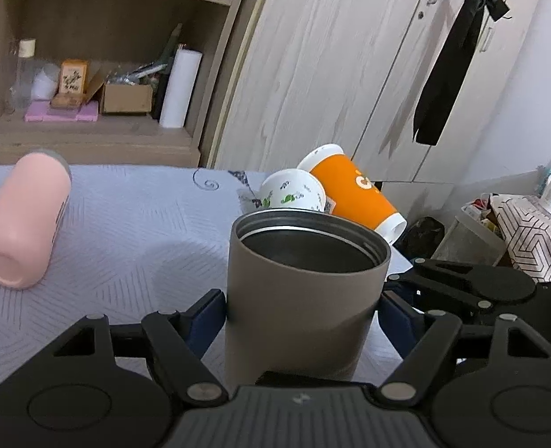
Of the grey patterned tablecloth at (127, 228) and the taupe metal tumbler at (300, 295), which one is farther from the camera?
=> The grey patterned tablecloth.
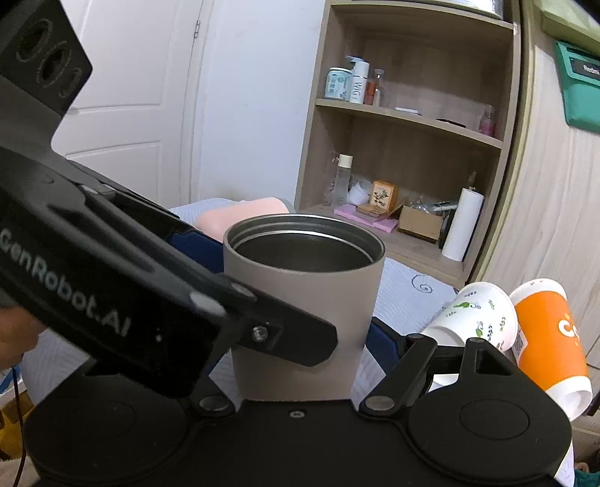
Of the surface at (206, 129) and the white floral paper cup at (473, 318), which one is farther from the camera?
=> The surface at (206, 129).
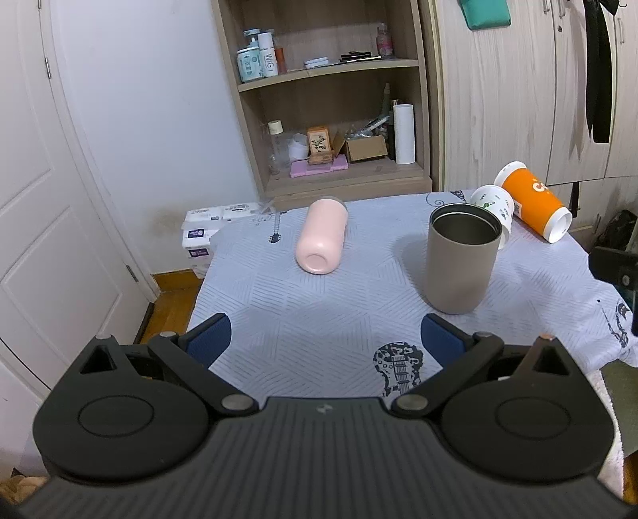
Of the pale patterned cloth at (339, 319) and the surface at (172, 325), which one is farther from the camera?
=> The surface at (172, 325).
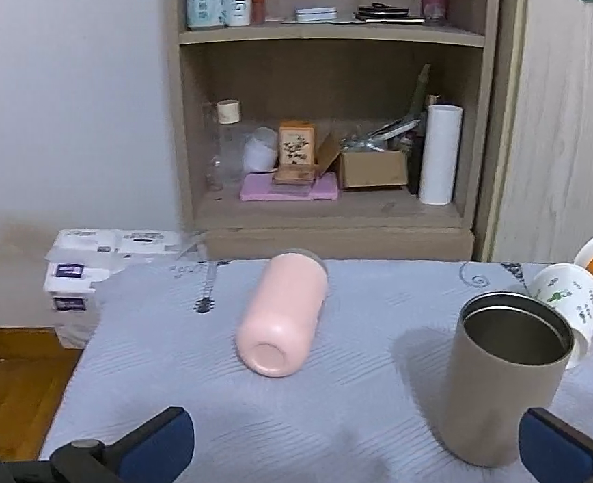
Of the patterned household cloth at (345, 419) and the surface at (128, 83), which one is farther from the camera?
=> The surface at (128, 83).
